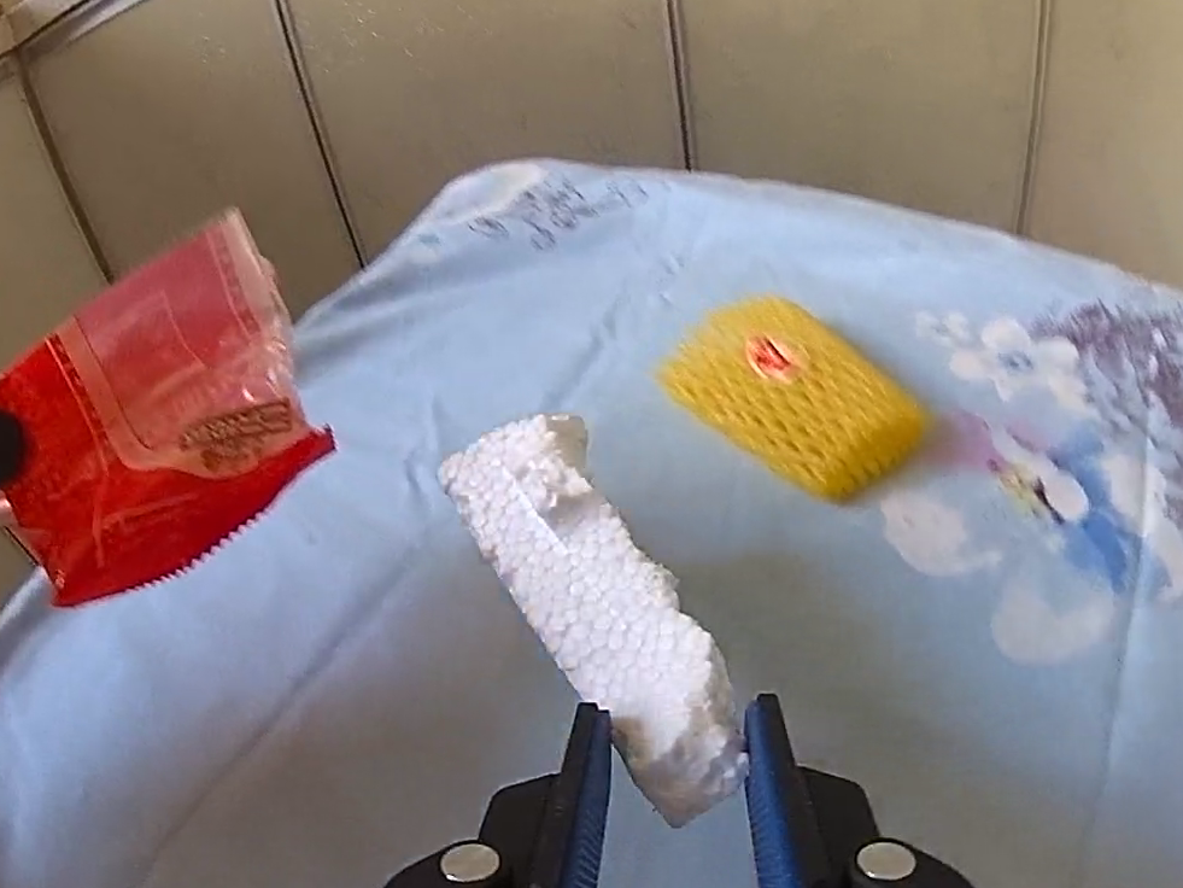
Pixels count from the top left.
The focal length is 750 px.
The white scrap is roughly 0.027 m across.
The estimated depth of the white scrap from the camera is 0.141 m.
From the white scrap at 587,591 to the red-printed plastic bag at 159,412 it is 0.115 m.
